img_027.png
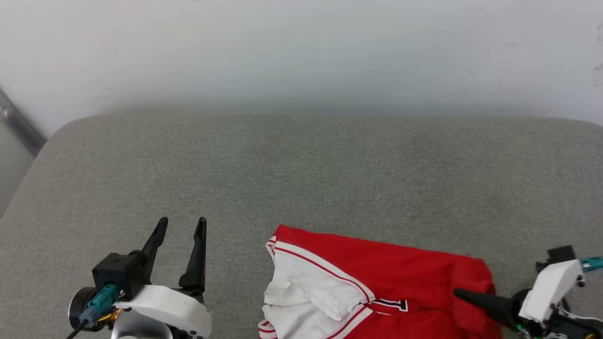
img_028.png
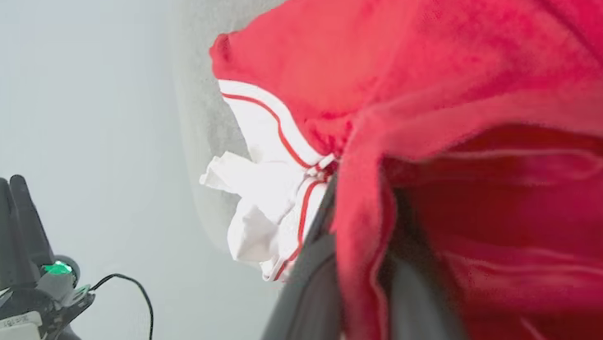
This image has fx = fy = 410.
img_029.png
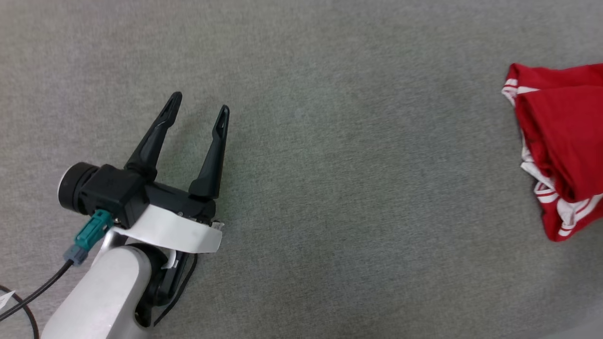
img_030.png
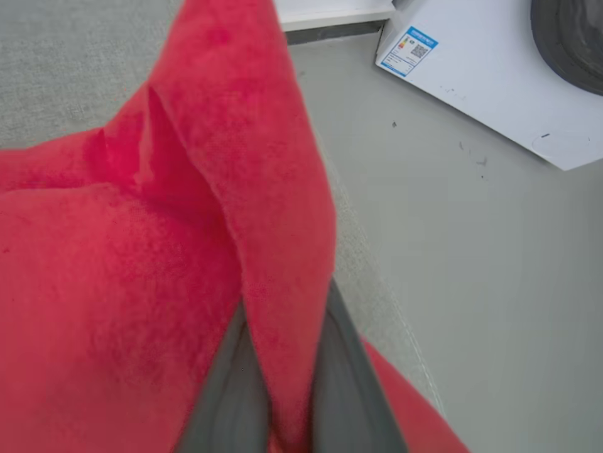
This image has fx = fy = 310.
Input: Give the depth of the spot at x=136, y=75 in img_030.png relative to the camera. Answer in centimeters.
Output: 16.6
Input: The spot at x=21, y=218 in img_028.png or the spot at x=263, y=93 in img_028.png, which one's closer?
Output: spot at x=263, y=93 in img_028.png
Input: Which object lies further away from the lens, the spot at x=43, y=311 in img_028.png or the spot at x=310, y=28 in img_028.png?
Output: spot at x=43, y=311 in img_028.png
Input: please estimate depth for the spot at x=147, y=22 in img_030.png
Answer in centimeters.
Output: 18.3
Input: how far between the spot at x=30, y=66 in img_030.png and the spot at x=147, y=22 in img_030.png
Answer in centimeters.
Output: 7.4
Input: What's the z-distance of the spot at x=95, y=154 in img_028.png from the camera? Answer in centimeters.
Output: 91.7
